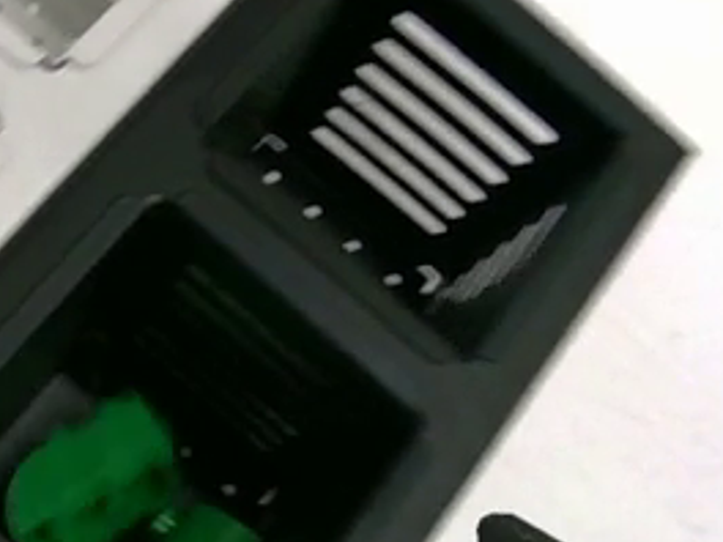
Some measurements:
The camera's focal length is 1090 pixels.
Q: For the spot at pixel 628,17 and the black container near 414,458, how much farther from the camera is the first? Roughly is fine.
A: Approx. 24 cm
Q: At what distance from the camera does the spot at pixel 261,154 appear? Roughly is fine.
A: Approx. 36 cm
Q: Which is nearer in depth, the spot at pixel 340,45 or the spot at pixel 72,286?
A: The spot at pixel 72,286
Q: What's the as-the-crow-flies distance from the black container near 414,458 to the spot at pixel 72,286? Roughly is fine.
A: Approx. 8 cm
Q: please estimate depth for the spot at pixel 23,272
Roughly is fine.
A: Approx. 21 cm
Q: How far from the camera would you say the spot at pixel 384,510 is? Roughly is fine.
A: Approx. 22 cm
